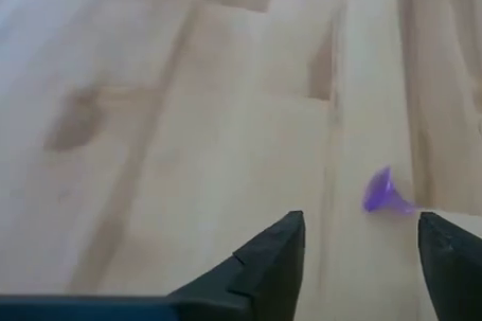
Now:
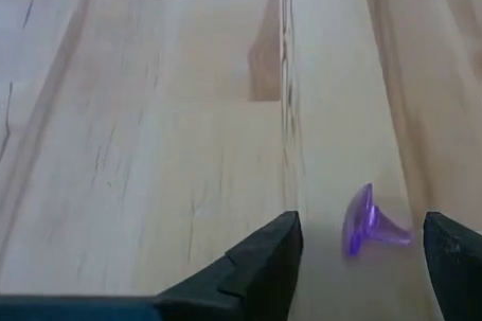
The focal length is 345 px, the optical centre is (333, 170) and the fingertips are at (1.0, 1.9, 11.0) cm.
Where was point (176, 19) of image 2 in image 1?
[259, 32]
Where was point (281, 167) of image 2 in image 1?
[325, 149]
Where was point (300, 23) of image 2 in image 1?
[350, 47]
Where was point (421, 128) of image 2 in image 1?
[428, 139]
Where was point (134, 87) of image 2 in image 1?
[226, 77]
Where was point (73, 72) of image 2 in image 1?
[185, 61]
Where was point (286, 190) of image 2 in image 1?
[327, 166]
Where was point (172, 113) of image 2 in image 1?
[251, 99]
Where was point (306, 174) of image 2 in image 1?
[343, 156]
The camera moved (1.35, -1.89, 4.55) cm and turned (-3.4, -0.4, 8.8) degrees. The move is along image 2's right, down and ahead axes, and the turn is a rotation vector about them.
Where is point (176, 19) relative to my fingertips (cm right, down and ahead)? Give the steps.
Match in image 1: (259, 32)
Lens distortion: small
Without the rotation = (259, 32) rotated by (3.4, 0.4, -8.8) degrees = (237, 21)
Parallax in x = 237 - 176 = 61 px
Pixels from centre = 237 - 333 = -96 px
Depth = (focal length × move right - pixels from centre × move ahead) / parallax = (345 × 1.35 - (-96) × 4.55) / 61 = (465.75 - (-436.8)) / 61 = 902.55 / 61 = 14.8 cm
Right of the camera = (x - centre x) × depth / focal length = (176 - 333) × 14.8 / 345 = -6.7 cm
Down from the camera = (y - centre y) × depth / focal length = (19 - 170) × 14.8 / 345 = -6.5 cm
Offset = (right, down, depth) - fingertips = (-6.7, -6.5, 14.8) - (1.0, 1.9, 11.0) = (-7.7, -8.4, 3.8) cm
Between the fingers? no
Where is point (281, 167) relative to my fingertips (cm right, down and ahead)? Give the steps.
Match in image 1: (325, 149)
Lens distortion: small
Without the rotation = (325, 149) rotated by (3.4, 0.4, -8.8) degrees = (323, 130)
Parallax in x = 323 - 281 = 42 px
Pixels from centre = 323 - 333 = -10 px
Depth = (focal length × move right - pixels from centre × move ahead) / parallax = (345 × 1.35 - (-10) × 4.55) / 42 = (465.75 - (-45.5)) / 42 = 511.25 / 42 = 12.2 cm
Right of the camera = (x - centre x) × depth / focal length = (281 - 333) × 12.2 / 345 = -1.8 cm
Down from the camera = (y - centre y) × depth / focal length = (167 - 170) × 12.2 / 345 = -0.1 cm
Offset = (right, down, depth) - fingertips = (-1.8, -0.1, 12.2) - (1.0, 1.9, 11.0) = (-2.8, -2.0, 1.2) cm
Between the fingers? no
